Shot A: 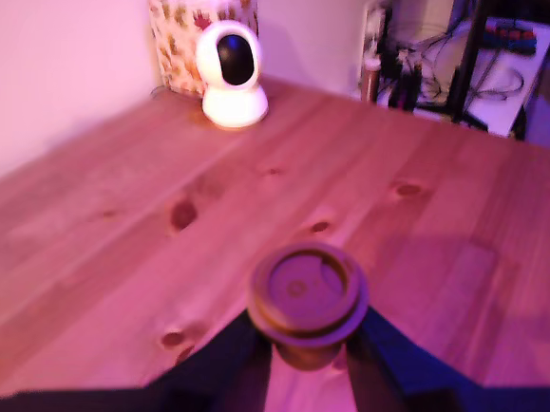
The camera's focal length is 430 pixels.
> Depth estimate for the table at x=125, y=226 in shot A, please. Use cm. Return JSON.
{"answer_cm": 41.9}
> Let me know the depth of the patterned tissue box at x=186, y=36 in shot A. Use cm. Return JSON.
{"answer_cm": 57.2}
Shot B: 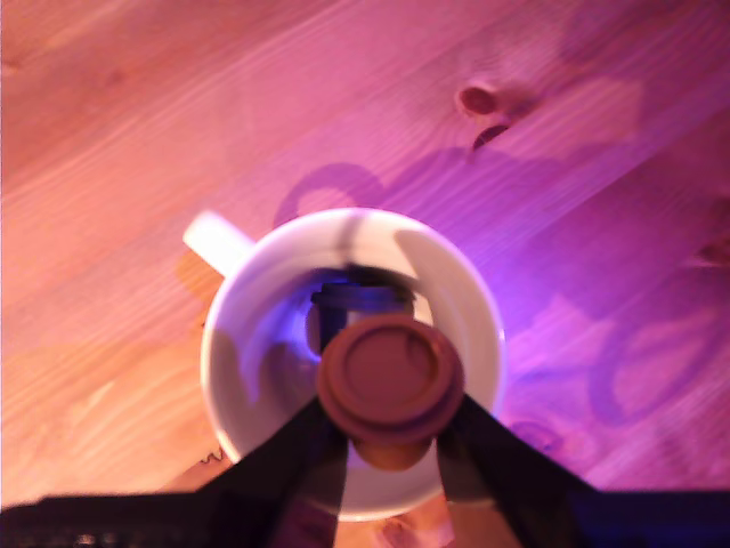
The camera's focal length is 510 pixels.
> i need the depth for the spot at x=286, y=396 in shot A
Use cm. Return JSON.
{"answer_cm": 28.6}
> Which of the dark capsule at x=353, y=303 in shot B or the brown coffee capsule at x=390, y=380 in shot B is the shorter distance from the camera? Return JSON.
{"answer": "brown coffee capsule"}
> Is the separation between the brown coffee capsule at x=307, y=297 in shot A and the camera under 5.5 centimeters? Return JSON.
{"answer": false}
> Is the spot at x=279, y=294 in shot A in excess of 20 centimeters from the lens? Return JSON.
{"answer": false}
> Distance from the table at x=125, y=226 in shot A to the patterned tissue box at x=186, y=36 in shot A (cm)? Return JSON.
{"answer_cm": 28.8}
